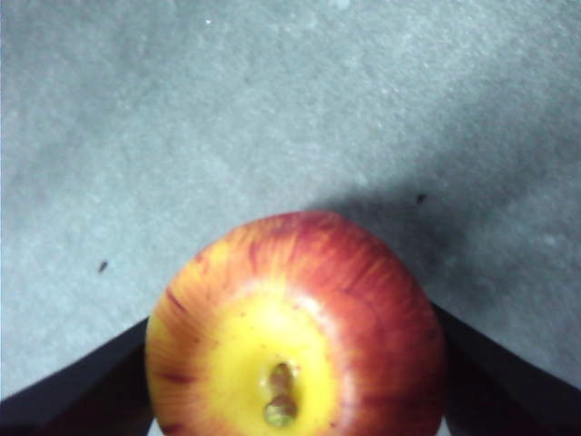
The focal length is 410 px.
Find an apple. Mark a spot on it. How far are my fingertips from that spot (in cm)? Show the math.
Where the fingertips would meet: at (300, 315), depth: about 12.3 cm
Apple: at (295, 329), depth: about 7.6 cm
Ahead = object depth - fingertip depth = 7.6 - 12.3 = -4.7 cm
Right of the fingertips: about -0.1 cm
Down from the fingertips: about -0.9 cm
Straight-line distance = sqrt(ahead^2 + right^2 + down^2) = sqrt((-4.7)^2 + (-0.1)^2 + (-0.9)^2) = 4.8 cm
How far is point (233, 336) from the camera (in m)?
0.078
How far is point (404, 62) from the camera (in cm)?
14.0
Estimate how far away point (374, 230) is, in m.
0.139
